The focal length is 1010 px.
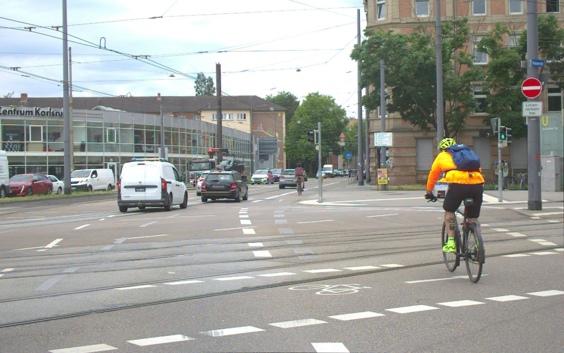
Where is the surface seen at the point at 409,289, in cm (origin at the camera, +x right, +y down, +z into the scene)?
(146, 130, 1132)

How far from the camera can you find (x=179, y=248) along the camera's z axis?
1770 cm

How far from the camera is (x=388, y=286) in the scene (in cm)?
1160

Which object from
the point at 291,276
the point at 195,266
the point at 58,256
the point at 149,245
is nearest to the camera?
the point at 291,276

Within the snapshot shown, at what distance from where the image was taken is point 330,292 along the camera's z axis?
434 inches

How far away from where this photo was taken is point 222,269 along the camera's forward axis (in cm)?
1353

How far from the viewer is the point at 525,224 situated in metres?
24.0

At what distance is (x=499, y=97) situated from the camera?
2562 inches

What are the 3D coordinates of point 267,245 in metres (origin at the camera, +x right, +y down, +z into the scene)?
(-0.22, 1.29, 17.90)

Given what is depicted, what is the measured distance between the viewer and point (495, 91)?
69199 mm

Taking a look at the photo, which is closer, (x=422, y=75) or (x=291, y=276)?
(x=291, y=276)

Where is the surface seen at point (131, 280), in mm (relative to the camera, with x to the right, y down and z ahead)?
(-1825, 1310, 12345)

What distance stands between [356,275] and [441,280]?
116cm

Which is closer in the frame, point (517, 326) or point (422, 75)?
point (517, 326)

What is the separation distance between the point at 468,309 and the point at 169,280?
13.0 ft

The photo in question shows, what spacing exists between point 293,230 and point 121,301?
39.9 ft

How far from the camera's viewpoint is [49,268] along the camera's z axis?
561 inches

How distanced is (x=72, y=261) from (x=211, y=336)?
730cm

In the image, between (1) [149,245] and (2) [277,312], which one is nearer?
(2) [277,312]

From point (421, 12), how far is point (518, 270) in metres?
60.3

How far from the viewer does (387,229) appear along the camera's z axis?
2291 cm

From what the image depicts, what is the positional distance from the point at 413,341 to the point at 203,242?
1105cm

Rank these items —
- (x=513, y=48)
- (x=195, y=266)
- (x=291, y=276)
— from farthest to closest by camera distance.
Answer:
(x=513, y=48), (x=195, y=266), (x=291, y=276)
